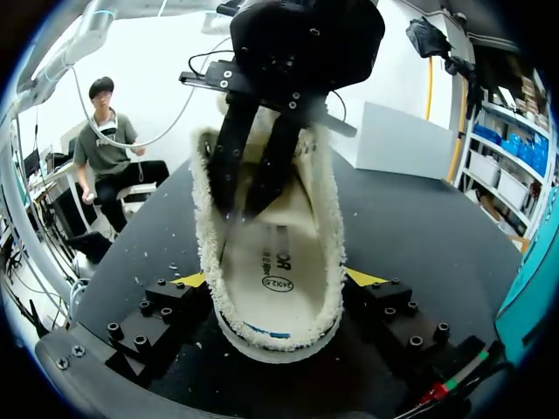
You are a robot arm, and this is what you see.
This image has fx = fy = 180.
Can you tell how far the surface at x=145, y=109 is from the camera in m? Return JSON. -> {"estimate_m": 1.164}
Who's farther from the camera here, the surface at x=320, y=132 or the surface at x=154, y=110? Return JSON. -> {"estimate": "surface at x=154, y=110"}
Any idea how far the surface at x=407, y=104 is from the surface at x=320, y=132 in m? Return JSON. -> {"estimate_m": 1.962}
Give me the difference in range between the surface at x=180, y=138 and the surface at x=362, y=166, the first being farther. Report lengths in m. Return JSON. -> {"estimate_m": 1.024}
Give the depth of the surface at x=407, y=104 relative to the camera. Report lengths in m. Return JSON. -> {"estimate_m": 1.297}
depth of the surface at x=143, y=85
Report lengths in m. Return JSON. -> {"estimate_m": 1.038}
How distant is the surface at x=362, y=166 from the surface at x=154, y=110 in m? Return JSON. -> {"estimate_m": 1.727}
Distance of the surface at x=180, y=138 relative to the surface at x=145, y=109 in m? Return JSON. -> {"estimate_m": 0.492}
